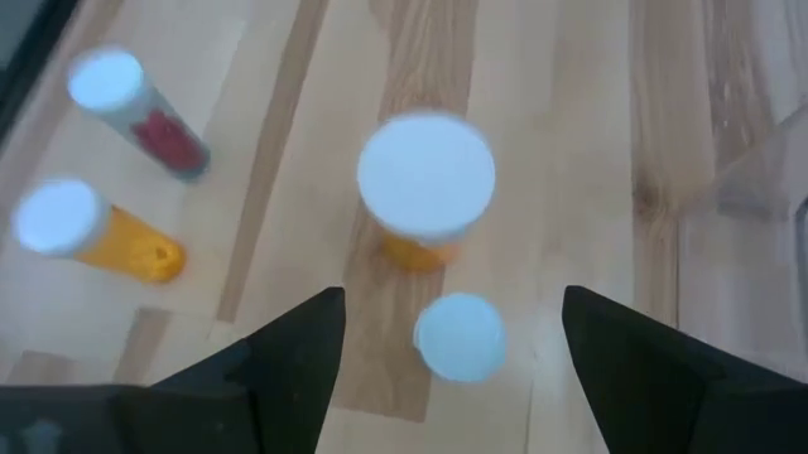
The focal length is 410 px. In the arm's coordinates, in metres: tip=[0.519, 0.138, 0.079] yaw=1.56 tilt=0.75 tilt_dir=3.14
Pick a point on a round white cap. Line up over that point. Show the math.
Round white cap: pixel (63, 212)
Spot straight below the gripper: (441, 312)
Gap right in the image: about -0.121 m
Gap up in the image: about 0.031 m
Image right, in the arm's axes = (cos(yaw), sin(yaw)) = (cos(1.56), sin(1.56)) = (0.011, 1.000)
Image up, in the arm's axes = (-sin(yaw), cos(yaw)) = (-1.000, 0.011)
Move = gap right * image right + gap up * image up = -0.121 * (0.011, 1.000) + 0.031 * (-1.000, 0.011) = (-0.032, -0.121) m
Goal = tip + move = (0.519, 0.138) + (-0.032, -0.121) = (0.487, 0.017) m
Length of the move = sqrt((-0.032)^2 + (-0.121)^2) = 0.125 m
Lined up before the move (within 0.02 m)? 0.125 >= 0.02, so no
